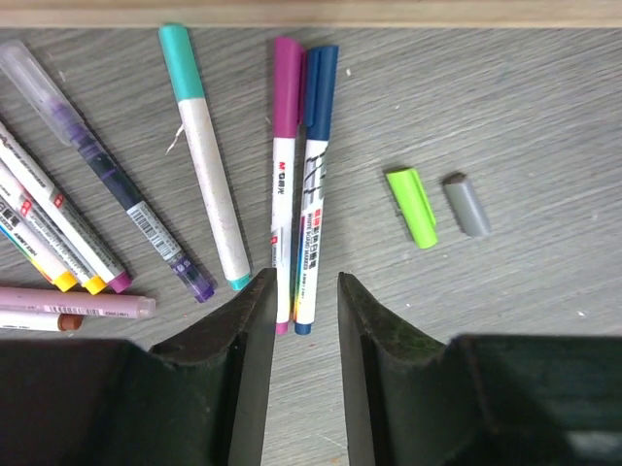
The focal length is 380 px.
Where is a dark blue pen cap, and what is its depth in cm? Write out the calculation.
Pixel: (321, 57)
Endpoints: (317, 140), (323, 47)
Size in pixels = √((323 − 317)² + (140 − 47)²) = 93 px
Actual size ≈ 3.8 cm
Distance from the camera = focal length × actual size / size in pixels = 380 × 3.8 / 93 = 15.5 cm
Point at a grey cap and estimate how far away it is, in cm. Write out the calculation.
Pixel: (459, 189)
Endpoints: (454, 212), (478, 200)
Size in pixels = √((478 − 454)² + (212 − 200)²) = 27 px
Actual size ≈ 1.2 cm
Distance from the camera = focal length × actual size / size in pixels = 380 × 1.2 / 27 = 16.9 cm
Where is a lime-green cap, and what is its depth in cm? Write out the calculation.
Pixel: (406, 186)
Endpoints: (400, 171), (432, 245)
Size in pixels = √((432 − 400)² + (245 − 171)²) = 81 px
Actual size ≈ 4.0 cm
Distance from the camera = focal length × actual size / size in pixels = 380 × 4.0 / 81 = 18.8 cm
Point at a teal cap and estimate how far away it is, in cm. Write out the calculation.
Pixel: (185, 75)
Endpoints: (170, 24), (190, 98)
Size in pixels = √((190 − 170)² + (98 − 24)²) = 77 px
Actual size ≈ 3.0 cm
Distance from the camera = focal length × actual size / size in pixels = 380 × 3.0 / 77 = 14.8 cm
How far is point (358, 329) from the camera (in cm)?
8.8
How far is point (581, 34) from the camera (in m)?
0.172
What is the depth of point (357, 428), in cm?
8.0
